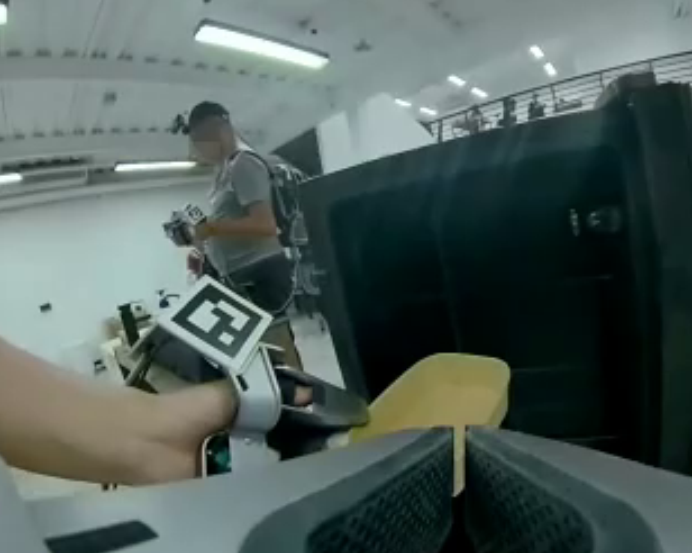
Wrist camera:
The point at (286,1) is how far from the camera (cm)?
Around 230.5 cm
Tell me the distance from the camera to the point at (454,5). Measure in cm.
Around 245.5 cm
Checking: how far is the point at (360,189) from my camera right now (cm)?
Around 36.5 cm
